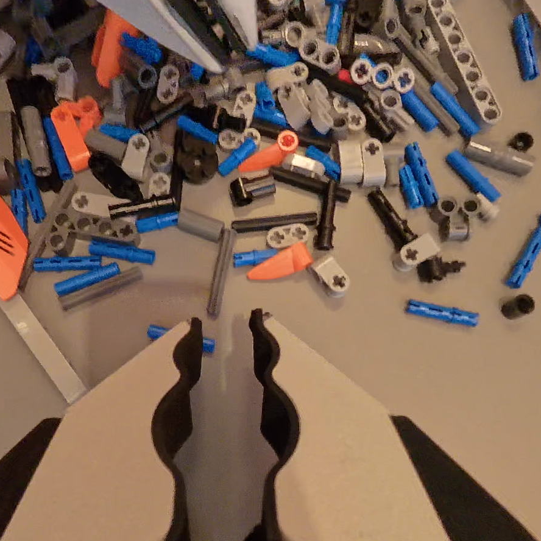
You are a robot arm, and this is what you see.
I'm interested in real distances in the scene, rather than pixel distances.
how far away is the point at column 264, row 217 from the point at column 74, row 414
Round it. 11 cm
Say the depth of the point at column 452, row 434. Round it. 17 cm
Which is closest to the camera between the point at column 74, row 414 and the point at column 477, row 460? The point at column 74, row 414
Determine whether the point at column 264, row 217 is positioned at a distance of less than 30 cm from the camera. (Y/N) Y
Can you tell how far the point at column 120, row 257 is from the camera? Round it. 18 cm
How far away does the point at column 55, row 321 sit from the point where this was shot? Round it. 17 cm
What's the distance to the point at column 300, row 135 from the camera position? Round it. 20 cm
